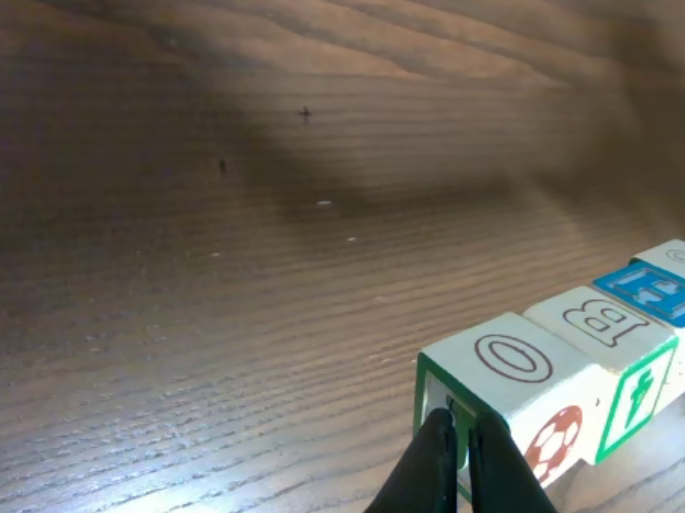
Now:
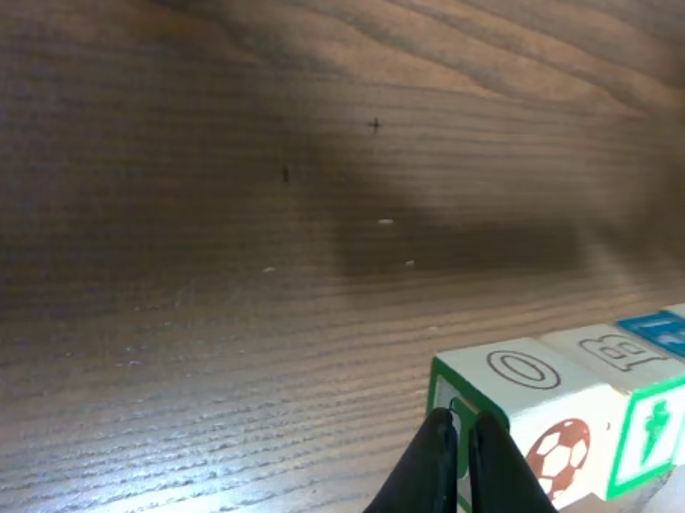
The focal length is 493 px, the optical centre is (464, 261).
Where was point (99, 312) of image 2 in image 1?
[55, 306]
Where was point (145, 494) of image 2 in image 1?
[119, 468]
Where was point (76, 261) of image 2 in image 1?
[27, 260]
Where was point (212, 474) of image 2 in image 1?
[181, 446]
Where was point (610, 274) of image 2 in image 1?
[547, 236]
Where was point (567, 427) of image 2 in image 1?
moved
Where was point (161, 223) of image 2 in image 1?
[106, 219]
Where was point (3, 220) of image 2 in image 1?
out of view
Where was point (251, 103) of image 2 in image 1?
[182, 101]
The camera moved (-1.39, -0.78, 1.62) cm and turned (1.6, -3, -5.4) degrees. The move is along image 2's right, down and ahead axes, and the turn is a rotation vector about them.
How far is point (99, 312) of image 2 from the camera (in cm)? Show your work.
Same point in image 1: (55, 306)
Lens distortion: too large to triangulate
Depth ~ 13.3 cm
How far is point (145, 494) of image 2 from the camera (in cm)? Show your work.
Same point in image 1: (119, 468)
Lens distortion: small
Corrected for the turn = (119, 468) rotated by (-1.6, 3, 5.4) degrees = (135, 445)
Shift in y = 445 - 494 = -49 px
Pixels from centre = 445 - 261 = 184 px
Depth = (focal length * move down - pixels from centre * move ahead) / shift = (493 * (-0.78) - 184 * 1.62) / (-49) = (-384.54 - 298.08) / (-49) = -682.62 / (-49) = 13.9 cm
